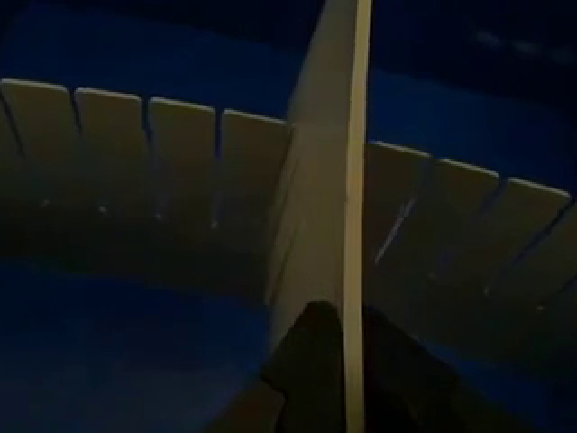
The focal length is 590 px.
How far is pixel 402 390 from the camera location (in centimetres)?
7.1

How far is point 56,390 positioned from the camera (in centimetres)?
20.7

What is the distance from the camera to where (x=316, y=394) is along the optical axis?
2.74 inches

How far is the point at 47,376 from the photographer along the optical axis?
0.684 ft

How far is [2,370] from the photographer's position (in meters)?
0.207

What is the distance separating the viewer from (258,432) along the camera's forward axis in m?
0.060

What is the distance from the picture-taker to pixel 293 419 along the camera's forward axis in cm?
6.3

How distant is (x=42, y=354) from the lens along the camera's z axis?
212 mm
